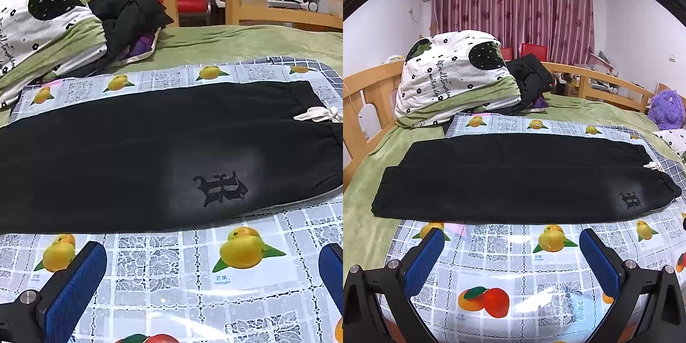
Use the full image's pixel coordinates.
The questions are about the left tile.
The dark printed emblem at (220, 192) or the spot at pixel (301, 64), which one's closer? The dark printed emblem at (220, 192)
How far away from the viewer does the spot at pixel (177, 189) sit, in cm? 34.4 cm
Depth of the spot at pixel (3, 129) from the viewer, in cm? 58.2 cm
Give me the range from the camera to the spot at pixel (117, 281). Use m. 0.275 m
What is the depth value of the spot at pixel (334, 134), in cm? 35.5 cm
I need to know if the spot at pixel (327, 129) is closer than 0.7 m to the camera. Yes
